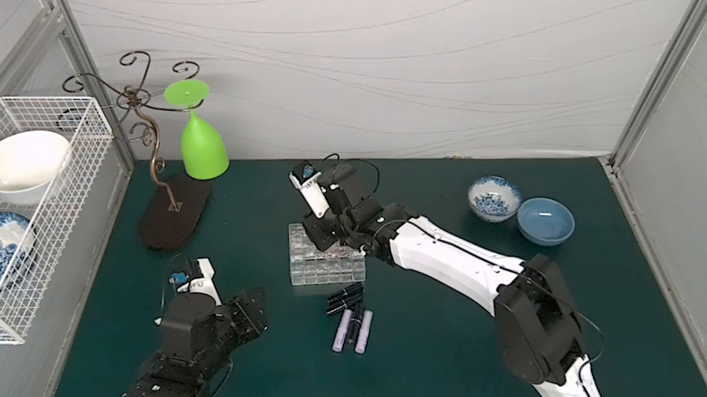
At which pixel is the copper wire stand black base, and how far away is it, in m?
(169, 218), 1.111 m
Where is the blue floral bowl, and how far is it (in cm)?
(494, 199), 114.4 cm
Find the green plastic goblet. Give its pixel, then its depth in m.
(204, 156), 0.936 m
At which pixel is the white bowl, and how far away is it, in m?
(34, 159), 0.736 m
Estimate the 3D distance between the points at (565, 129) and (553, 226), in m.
0.260
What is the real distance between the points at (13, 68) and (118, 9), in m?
0.236
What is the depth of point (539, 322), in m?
0.603
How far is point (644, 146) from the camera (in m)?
1.215
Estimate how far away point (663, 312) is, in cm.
99.2
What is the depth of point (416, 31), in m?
1.017
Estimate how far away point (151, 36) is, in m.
1.009
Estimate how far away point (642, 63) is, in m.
1.082
